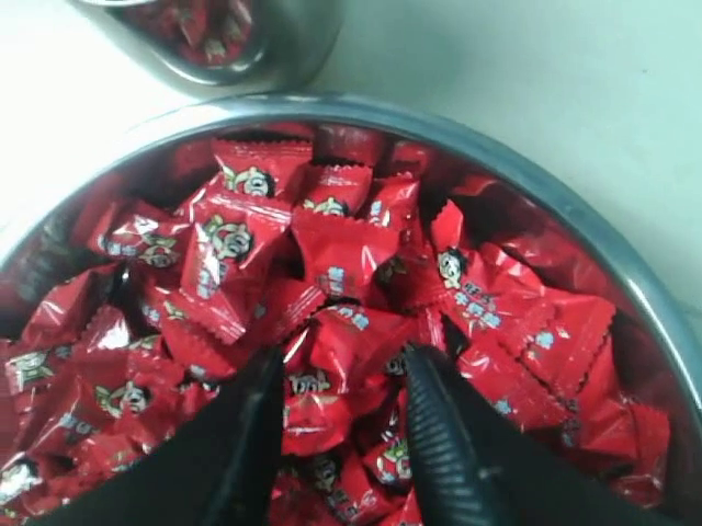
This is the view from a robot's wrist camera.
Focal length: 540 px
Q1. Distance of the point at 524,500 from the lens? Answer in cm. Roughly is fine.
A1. about 6 cm

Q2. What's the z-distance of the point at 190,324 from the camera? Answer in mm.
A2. about 154 mm

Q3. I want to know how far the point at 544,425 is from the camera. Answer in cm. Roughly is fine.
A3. about 15 cm

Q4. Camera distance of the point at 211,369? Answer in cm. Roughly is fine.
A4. about 15 cm

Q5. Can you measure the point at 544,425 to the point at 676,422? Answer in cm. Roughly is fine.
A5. about 3 cm

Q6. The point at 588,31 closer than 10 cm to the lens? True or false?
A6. false

